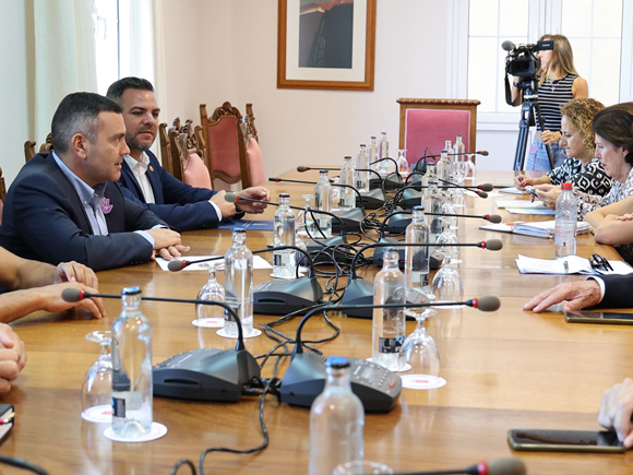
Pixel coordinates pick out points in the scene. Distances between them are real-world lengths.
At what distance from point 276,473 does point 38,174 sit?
199 cm

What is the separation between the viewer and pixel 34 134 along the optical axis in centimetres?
519

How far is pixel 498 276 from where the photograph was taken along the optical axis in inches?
109

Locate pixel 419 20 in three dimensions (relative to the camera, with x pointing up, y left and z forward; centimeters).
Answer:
(165, -78, 767)

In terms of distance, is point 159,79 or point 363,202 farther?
point 159,79

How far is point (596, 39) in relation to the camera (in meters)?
7.49

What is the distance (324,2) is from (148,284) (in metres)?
5.54

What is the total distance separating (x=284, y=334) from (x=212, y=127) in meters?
4.87

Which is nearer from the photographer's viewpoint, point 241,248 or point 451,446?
point 451,446

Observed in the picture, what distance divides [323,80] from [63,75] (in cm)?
309

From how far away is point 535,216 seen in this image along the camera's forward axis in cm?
411

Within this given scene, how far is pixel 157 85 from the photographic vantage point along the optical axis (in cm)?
667

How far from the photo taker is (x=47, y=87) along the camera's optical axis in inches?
200

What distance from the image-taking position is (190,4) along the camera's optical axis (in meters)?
7.72

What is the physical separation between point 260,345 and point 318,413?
0.82 metres

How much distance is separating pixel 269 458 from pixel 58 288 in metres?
0.97

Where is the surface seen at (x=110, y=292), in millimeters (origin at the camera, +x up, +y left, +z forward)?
(-135, 506, 2520)

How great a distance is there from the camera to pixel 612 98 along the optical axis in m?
7.56

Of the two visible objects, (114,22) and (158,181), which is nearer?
(158,181)

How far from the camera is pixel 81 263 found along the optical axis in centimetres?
286

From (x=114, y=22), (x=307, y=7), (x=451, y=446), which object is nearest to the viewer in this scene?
(x=451, y=446)

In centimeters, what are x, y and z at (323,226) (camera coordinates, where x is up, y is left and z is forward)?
(4, -3, 348)

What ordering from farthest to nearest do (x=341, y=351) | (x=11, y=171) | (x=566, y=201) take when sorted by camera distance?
(x=11, y=171) → (x=566, y=201) → (x=341, y=351)
